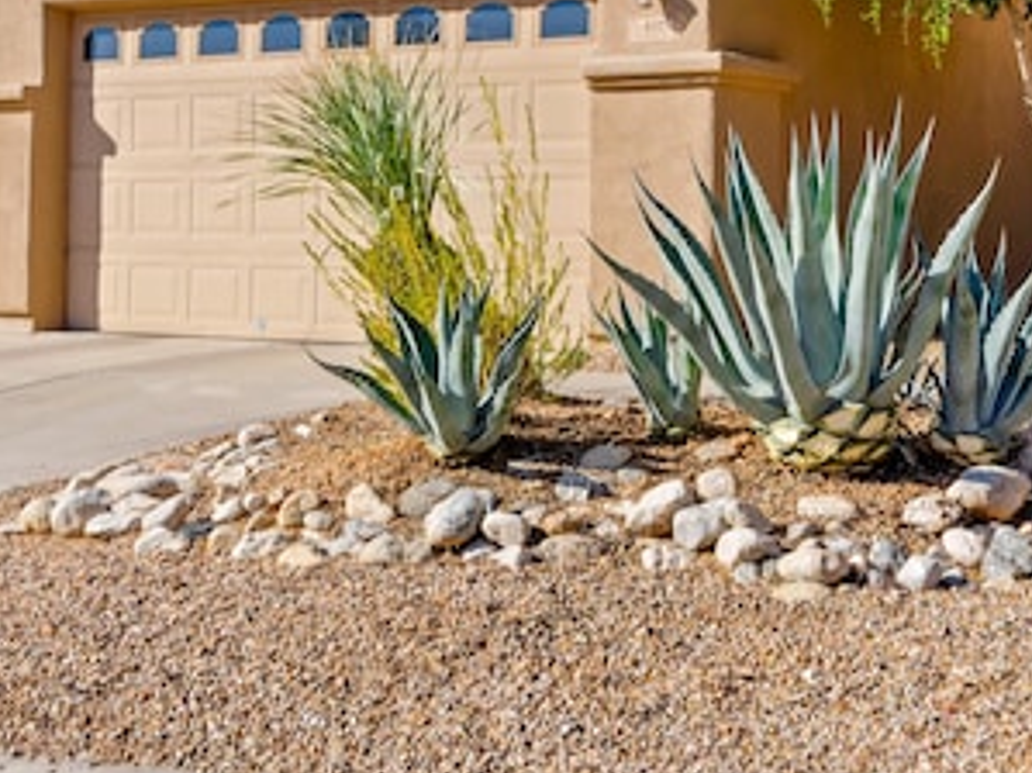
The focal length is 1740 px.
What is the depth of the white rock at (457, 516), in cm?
624.2
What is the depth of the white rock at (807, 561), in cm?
582.8
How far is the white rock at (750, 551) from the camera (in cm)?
595.1
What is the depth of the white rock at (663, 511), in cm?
628.1
